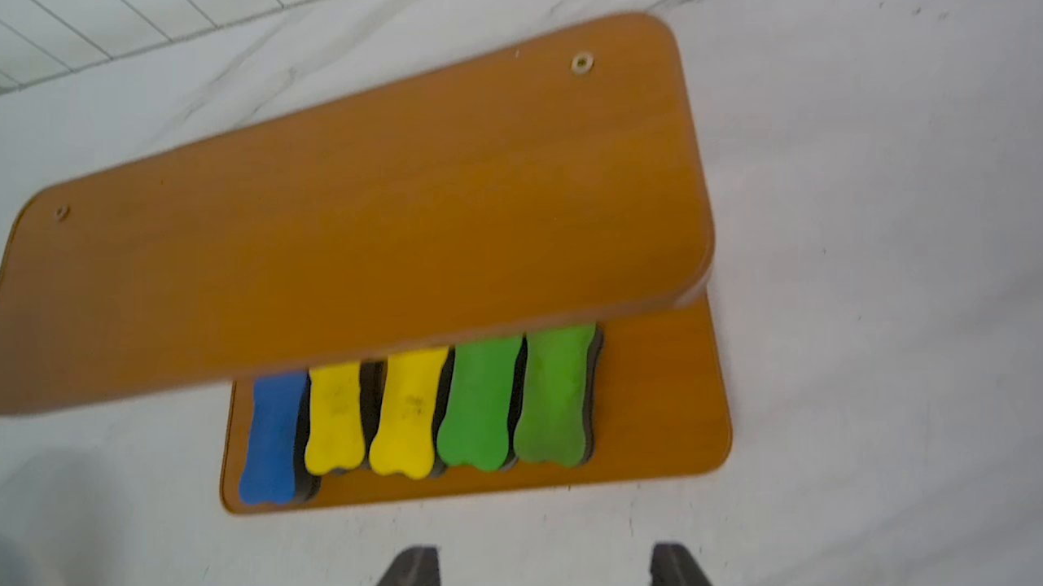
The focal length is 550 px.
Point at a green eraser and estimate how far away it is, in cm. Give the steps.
Location: (555, 437)
Opposite edges: (522, 390), (593, 396)
Size in pixels = √((593 - 522)² + (396 - 390)²) = 71 px
Real size ≈ 3.5 cm
Depth = focal length × real size / size in pixels = 550 × 3.5 / 71 = 27.1 cm
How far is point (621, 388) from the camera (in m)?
0.281
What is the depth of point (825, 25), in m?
0.327
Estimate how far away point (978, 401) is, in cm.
24.4
